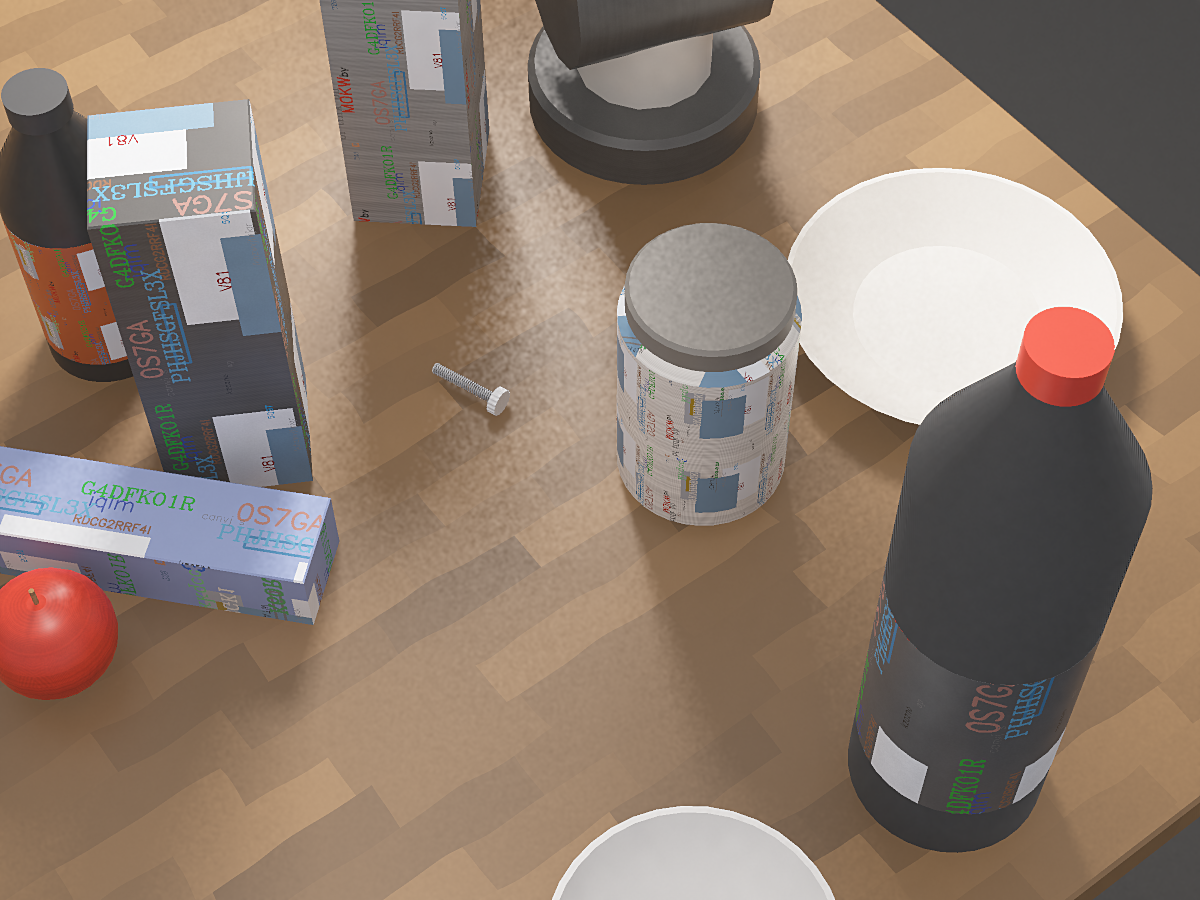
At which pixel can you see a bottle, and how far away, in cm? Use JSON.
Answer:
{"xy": [56, 225], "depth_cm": 96.3}

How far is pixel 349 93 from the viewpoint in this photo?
1043 mm

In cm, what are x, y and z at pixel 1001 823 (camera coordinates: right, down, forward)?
(17.4, 16.2, 89.6)

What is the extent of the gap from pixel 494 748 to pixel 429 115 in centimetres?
32.9

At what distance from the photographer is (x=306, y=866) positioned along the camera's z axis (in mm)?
910

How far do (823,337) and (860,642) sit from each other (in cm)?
17.1

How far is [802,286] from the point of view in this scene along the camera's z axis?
1071 millimetres

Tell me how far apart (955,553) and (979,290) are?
387 mm

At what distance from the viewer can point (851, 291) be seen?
3.570ft

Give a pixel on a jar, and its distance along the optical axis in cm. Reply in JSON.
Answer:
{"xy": [706, 372], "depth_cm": 91.0}

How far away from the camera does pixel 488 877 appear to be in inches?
35.68

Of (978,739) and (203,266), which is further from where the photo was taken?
(203,266)

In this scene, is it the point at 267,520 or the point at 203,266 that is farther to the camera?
the point at 267,520

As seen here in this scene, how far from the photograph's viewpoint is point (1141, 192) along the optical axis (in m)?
2.166

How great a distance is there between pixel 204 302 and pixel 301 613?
0.160m

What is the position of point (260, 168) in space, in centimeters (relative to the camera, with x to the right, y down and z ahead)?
(-15.1, -12.5, 91.6)

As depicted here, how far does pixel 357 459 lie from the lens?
1034mm

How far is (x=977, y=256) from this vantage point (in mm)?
1103

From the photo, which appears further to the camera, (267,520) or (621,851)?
(267,520)
